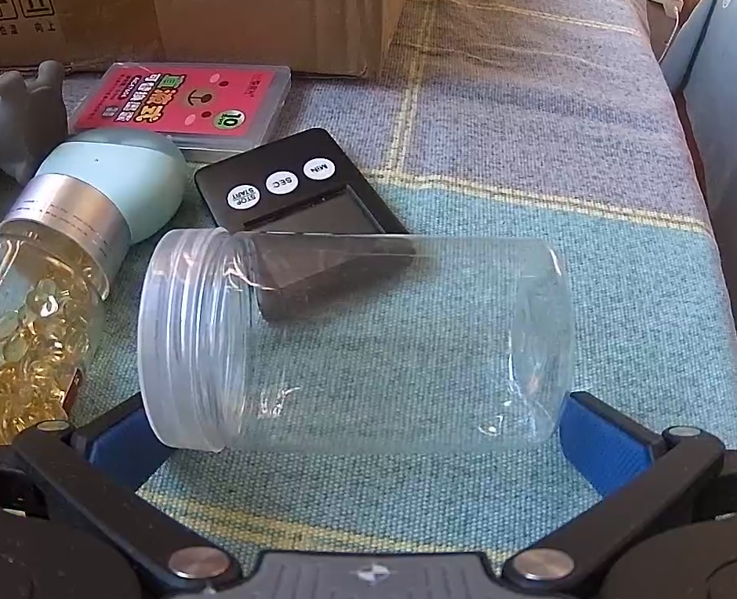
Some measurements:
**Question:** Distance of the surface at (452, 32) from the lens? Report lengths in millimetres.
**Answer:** Estimated at 271 mm.

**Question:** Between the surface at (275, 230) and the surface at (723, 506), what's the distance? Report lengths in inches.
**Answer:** It comes to 5.8 in.

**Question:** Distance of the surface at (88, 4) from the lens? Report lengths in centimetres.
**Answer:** Close to 21.5 cm.

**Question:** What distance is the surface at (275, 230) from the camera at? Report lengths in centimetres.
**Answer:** I'd say 18.2 cm.

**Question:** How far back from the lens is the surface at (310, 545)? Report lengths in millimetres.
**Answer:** Its depth is about 133 mm.

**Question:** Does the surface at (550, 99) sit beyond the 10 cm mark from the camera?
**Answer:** yes

